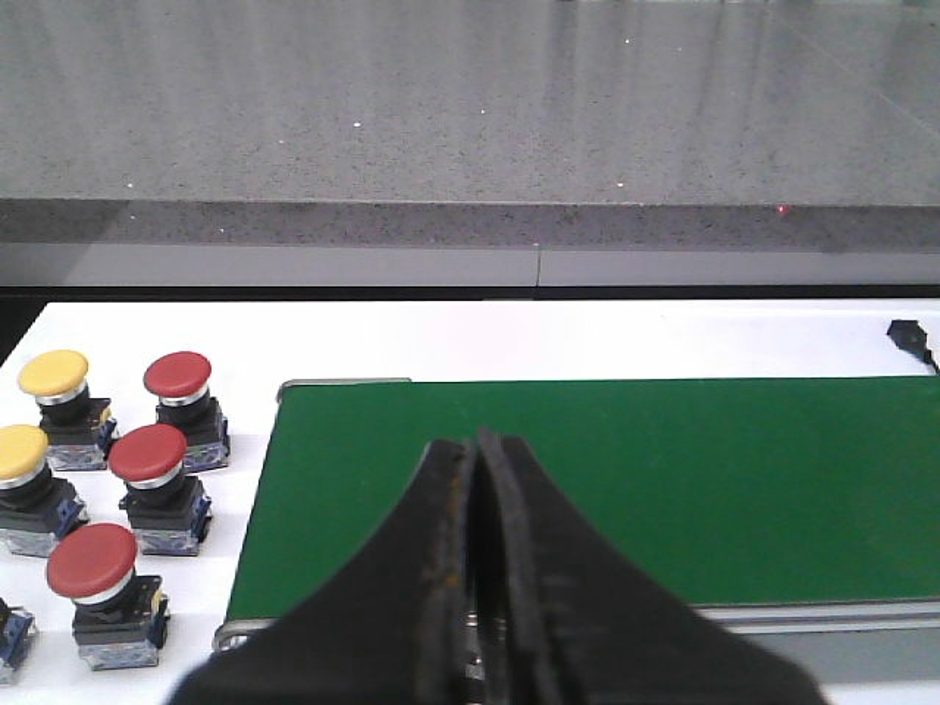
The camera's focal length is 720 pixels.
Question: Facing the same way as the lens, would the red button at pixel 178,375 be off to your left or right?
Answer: Left

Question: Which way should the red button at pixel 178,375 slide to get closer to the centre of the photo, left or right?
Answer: Right

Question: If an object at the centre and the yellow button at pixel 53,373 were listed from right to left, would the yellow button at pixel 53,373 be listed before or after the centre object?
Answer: After

